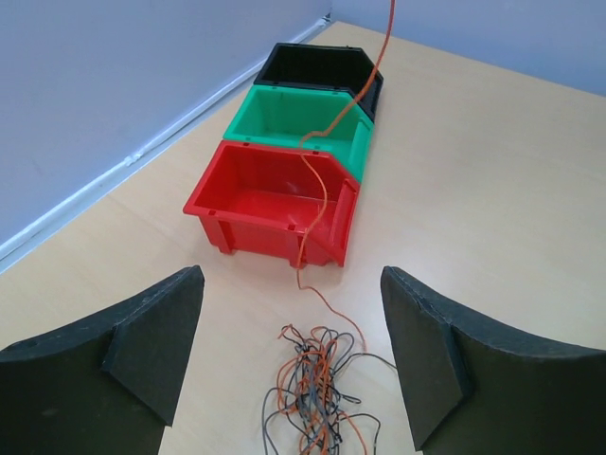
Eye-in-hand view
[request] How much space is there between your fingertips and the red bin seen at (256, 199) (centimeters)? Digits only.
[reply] 36.6
